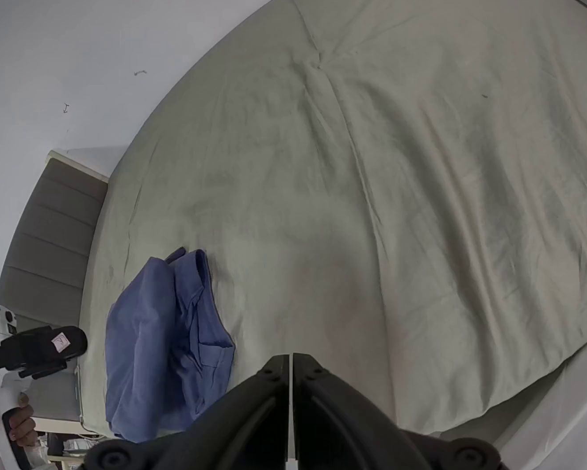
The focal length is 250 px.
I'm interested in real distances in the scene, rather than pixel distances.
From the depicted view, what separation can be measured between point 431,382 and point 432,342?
0.081 feet

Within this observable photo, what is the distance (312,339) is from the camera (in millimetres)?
172

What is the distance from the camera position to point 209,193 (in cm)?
31.9

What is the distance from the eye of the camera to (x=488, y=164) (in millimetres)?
138

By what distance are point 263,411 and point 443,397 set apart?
0.114 m

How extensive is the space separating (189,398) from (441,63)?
41.2 cm

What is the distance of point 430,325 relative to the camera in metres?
0.131

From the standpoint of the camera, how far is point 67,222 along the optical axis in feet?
2.553

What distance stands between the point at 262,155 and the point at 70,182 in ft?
3.850

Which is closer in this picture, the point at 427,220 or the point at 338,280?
the point at 427,220

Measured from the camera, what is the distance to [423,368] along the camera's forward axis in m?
0.123

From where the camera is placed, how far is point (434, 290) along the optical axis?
13.7 centimetres

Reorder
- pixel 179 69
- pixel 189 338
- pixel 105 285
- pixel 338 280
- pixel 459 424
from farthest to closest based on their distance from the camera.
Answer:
1. pixel 179 69
2. pixel 105 285
3. pixel 189 338
4. pixel 338 280
5. pixel 459 424

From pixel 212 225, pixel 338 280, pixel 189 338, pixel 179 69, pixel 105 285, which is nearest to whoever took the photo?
pixel 338 280

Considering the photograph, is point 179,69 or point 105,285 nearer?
point 105,285

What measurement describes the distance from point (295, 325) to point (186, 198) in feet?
0.886

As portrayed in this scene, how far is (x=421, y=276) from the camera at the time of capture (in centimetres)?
14.4

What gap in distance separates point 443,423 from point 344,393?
99mm

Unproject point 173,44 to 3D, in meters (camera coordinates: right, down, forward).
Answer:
(-0.465, -0.771, 0.743)

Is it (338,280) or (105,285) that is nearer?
(338,280)

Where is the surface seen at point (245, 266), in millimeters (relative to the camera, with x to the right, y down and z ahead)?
(-46, 29, 235)

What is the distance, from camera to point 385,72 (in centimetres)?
22.0

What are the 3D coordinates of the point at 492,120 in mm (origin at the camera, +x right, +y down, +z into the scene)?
(154, -92, 144)
